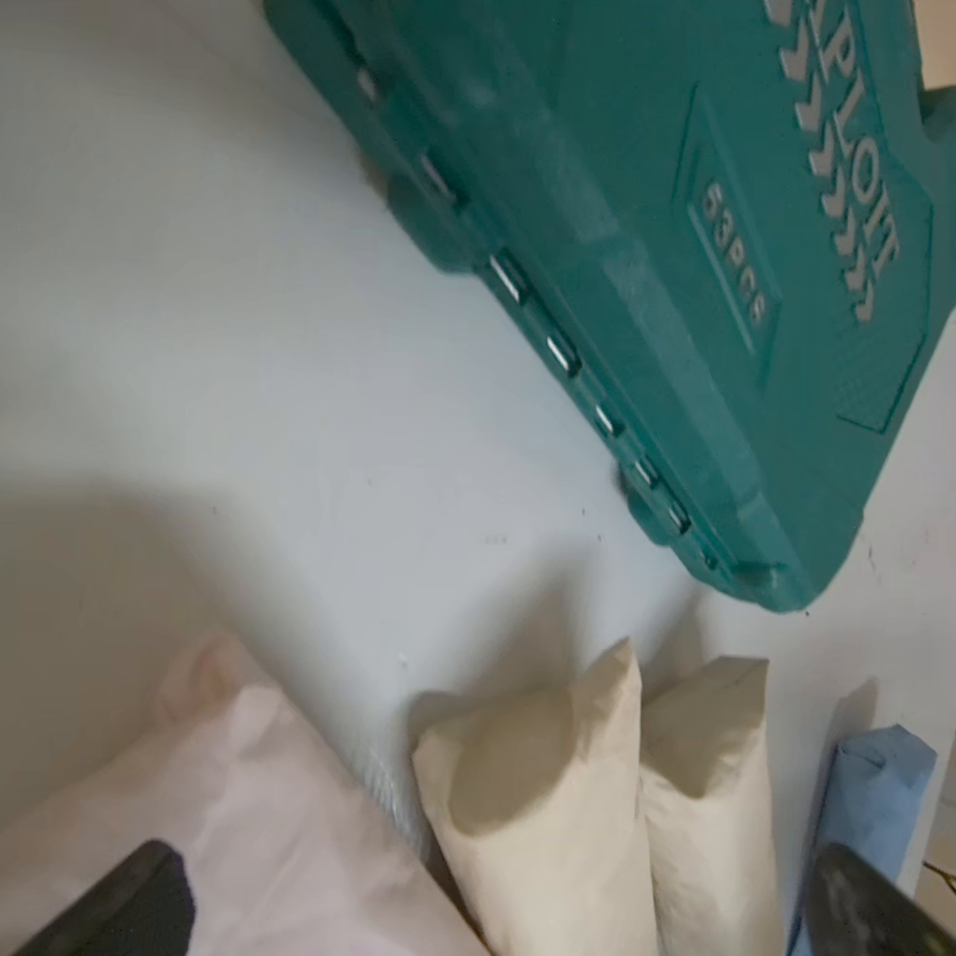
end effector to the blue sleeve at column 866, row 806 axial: 0.209 m
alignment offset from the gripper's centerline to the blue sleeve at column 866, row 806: right by 0.228 m, down by 0.235 m
